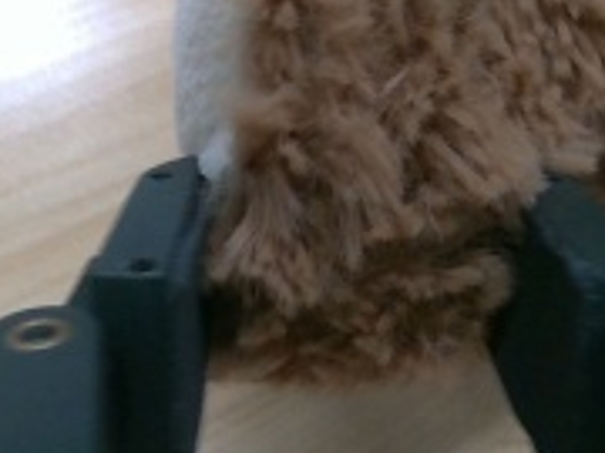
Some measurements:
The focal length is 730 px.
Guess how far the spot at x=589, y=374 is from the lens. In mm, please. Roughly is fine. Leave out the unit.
80
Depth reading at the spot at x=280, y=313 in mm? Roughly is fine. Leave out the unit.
94
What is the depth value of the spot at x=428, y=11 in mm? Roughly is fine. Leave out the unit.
92
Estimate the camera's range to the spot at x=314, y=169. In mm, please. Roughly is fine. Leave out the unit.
90
